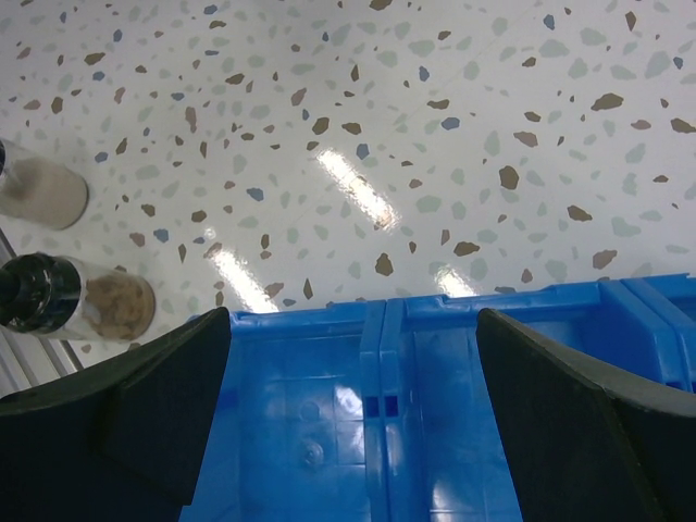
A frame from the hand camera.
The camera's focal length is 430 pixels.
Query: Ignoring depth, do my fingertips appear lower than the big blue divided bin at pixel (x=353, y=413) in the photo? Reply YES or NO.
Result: NO
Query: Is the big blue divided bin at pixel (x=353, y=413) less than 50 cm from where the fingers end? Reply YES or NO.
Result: YES
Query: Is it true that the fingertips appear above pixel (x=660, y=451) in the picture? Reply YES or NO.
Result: YES
